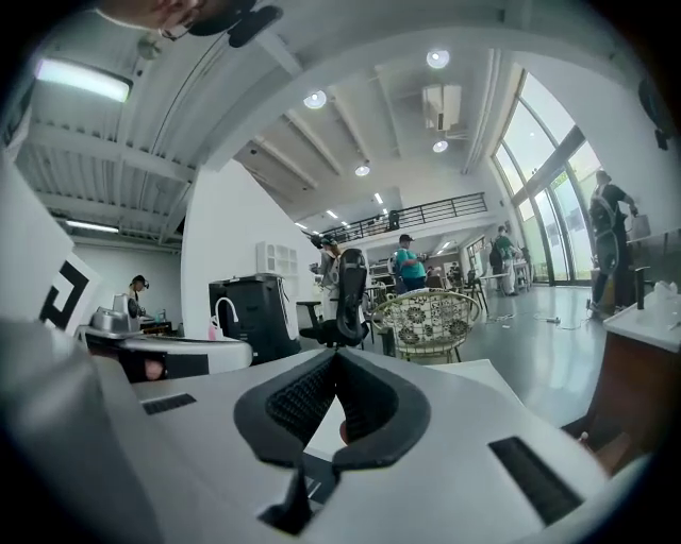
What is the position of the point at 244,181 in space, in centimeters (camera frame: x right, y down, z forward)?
(-196.1, -181.3, 278.5)

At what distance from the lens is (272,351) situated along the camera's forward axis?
1375 mm

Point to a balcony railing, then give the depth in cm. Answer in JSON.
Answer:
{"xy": [416, 218], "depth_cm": 527.3}

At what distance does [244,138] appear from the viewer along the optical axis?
46.58 inches

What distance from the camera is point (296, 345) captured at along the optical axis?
1.827 m

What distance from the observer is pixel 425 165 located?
4888 mm

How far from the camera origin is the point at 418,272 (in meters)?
2.579

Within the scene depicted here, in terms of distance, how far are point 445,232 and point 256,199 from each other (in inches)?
222.03

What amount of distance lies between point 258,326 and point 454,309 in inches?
61.60

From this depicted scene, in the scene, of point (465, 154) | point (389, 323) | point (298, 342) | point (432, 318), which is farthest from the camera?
point (465, 154)

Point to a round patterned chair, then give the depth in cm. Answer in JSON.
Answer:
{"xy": [430, 316], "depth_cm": 56.7}

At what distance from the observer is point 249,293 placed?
1.470 m

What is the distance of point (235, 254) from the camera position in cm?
238.9

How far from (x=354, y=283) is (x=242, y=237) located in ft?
7.655

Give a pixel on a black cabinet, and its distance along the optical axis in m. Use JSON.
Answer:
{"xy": [250, 309], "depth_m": 1.437}

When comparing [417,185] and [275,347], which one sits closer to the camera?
[275,347]

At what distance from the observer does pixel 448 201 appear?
15.575ft

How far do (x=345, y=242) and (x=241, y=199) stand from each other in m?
4.555

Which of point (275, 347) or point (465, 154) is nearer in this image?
point (275, 347)

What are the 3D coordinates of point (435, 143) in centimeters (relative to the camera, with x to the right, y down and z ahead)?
(299.9, -389.3, 378.5)
